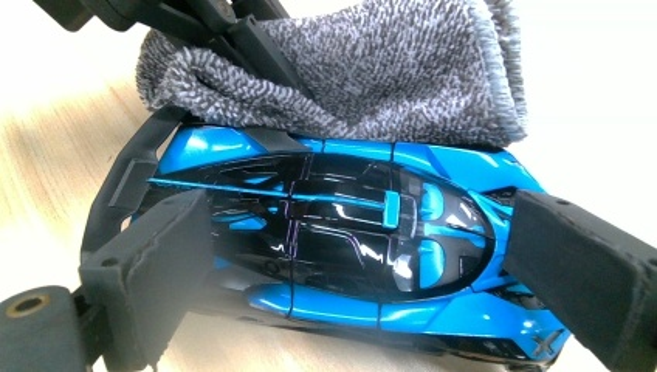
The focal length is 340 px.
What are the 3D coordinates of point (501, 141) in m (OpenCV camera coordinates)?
(0.057, -0.014, 0.111)

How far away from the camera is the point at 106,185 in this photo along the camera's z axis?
10.7cm

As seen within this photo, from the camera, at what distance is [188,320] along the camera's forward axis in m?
0.116

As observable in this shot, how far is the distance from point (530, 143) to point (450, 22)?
2.81 inches

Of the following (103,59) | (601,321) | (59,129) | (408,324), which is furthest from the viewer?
(103,59)

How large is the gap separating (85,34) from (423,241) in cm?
23.0

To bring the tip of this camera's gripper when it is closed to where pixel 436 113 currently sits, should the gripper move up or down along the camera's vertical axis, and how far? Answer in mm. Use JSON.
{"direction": "up", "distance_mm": 31}

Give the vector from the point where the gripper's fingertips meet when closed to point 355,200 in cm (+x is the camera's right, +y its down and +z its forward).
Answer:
(-0.1, -0.2, -1.5)

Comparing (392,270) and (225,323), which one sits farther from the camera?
(225,323)

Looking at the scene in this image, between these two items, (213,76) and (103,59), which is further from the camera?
(103,59)

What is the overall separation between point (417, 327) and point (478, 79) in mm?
78

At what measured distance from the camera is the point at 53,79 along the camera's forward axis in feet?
0.602

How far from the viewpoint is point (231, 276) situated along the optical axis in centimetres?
9.7

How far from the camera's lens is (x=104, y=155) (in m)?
0.155

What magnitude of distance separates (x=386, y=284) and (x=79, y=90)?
0.188m

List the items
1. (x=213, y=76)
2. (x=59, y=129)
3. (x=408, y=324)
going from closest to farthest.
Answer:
(x=408, y=324)
(x=213, y=76)
(x=59, y=129)

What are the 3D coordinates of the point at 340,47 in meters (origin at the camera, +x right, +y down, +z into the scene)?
(0.004, -0.047, 0.115)

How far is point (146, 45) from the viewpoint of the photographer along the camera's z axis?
0.389ft

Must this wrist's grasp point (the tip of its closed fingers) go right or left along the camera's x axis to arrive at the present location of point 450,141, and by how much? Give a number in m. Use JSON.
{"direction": "right", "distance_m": 0.033}

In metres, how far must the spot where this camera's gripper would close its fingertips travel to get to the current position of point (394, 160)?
0.020

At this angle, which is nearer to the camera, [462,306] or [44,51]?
[462,306]

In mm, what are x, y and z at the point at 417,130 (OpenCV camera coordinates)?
(31, -19, 117)

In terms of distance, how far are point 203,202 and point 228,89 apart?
4.9 cm

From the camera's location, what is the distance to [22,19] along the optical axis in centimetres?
21.4

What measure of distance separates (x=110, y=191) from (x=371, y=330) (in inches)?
3.54

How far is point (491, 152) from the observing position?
0.112 m

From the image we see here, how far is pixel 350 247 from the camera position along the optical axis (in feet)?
0.306
